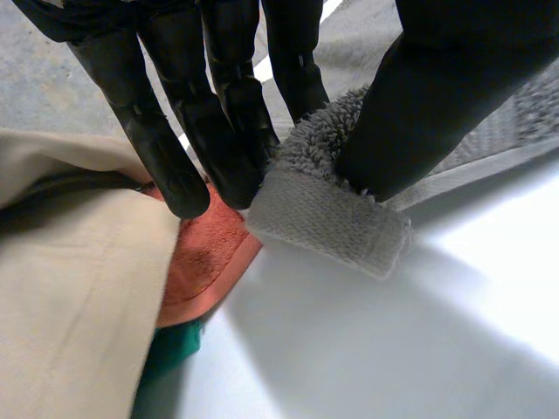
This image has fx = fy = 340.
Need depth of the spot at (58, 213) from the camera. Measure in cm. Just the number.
16.5
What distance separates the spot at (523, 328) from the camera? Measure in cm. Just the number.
9.8
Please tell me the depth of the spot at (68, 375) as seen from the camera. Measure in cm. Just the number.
11.4
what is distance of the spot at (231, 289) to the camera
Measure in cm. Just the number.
18.3
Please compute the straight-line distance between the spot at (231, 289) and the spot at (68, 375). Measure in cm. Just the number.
8.4
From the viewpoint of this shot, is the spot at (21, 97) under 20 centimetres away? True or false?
false
